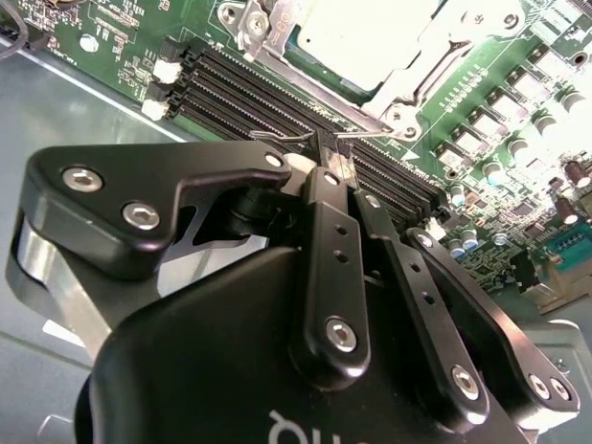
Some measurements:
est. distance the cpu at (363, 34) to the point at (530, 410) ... 13.5 centimeters
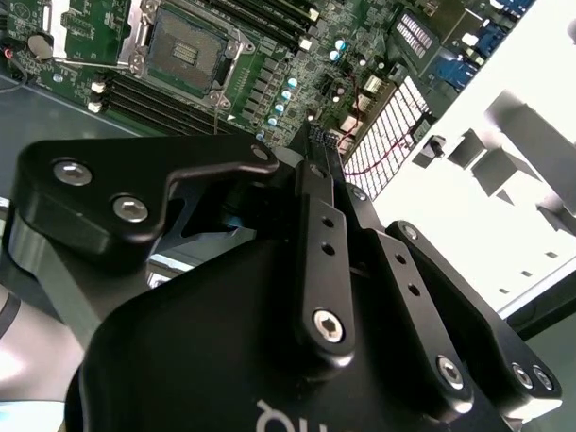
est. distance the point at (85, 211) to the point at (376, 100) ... 29.0 centimeters
